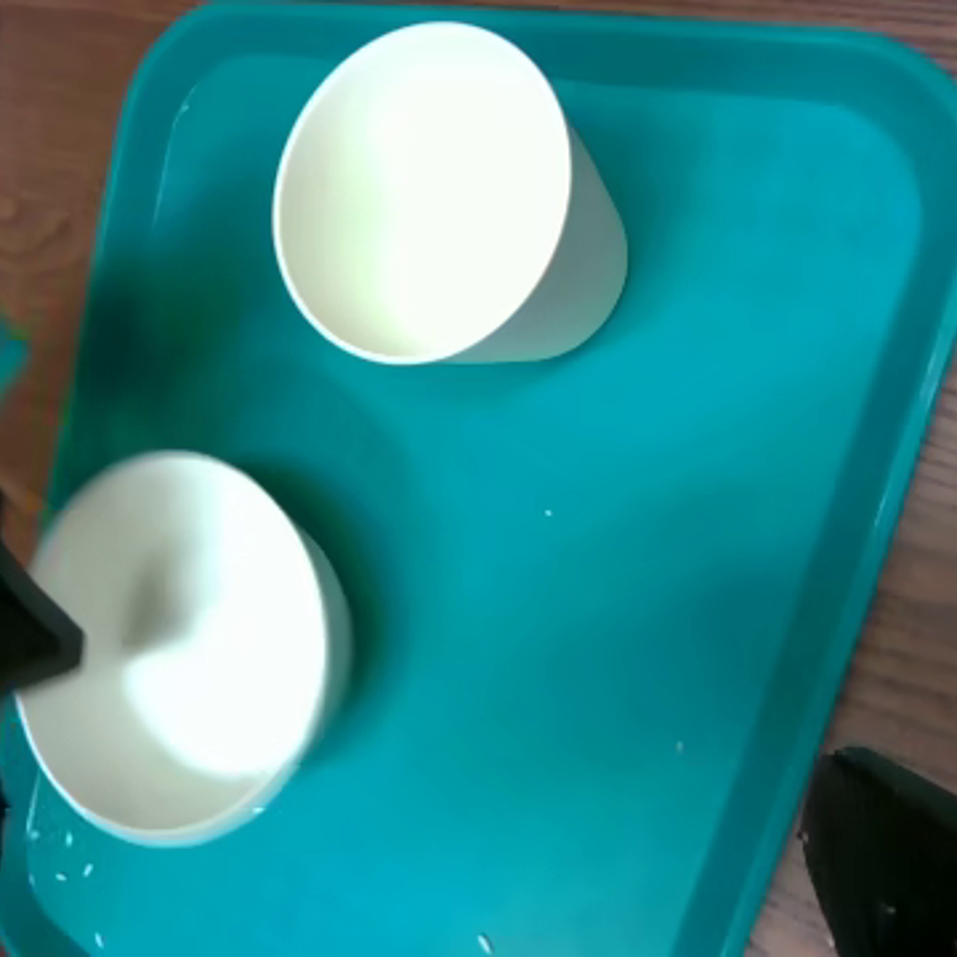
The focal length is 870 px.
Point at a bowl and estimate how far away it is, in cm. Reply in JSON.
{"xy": [184, 676], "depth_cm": 31.5}
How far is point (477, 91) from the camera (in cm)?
18.8
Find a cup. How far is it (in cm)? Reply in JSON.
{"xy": [426, 195], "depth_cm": 19.6}
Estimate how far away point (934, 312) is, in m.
0.21
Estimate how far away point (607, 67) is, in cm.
25.3
